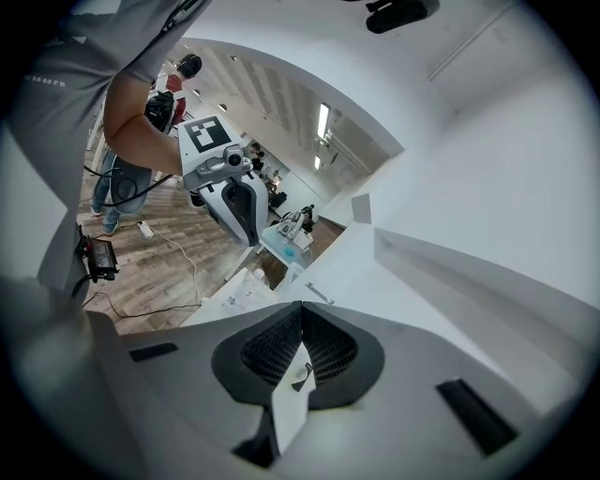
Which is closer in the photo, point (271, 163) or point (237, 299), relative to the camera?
point (237, 299)

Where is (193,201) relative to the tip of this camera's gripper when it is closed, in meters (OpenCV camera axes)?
(-0.145, -0.103, 0.061)

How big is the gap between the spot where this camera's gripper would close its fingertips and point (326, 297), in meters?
0.618

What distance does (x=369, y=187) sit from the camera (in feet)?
3.045

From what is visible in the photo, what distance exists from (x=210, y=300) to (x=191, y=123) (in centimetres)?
56.8

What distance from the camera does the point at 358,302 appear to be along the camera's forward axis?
0.714 metres

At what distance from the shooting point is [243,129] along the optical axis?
15.039ft

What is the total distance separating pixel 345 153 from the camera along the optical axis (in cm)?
265.0

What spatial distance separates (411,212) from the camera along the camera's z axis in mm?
626

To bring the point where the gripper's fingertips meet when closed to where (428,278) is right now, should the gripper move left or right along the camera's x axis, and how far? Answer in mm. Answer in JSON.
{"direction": "right", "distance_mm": 514}

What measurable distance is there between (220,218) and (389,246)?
962 mm

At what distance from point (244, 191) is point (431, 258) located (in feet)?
2.314

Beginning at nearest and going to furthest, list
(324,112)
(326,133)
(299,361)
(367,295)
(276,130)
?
(299,361) → (367,295) → (324,112) → (326,133) → (276,130)

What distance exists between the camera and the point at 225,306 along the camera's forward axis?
478mm

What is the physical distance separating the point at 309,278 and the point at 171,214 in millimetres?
2084

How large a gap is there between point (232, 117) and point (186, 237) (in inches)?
233.66

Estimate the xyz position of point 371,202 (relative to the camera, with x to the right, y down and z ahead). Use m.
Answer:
(0.445, -0.219, 0.846)

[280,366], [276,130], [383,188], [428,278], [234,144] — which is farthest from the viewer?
[276,130]

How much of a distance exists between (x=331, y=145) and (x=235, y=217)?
342.4 cm

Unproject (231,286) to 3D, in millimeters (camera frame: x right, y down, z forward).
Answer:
(-336, 233, 610)

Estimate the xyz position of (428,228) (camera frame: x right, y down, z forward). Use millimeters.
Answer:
(485, -34, 438)

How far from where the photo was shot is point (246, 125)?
4.557 m

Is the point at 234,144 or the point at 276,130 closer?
the point at 234,144

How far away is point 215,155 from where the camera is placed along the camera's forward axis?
14.8cm

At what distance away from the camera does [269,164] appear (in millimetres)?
4735

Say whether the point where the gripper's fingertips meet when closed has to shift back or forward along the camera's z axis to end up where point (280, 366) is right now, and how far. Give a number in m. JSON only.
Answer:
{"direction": "back", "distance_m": 0.028}

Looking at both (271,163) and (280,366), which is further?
(271,163)
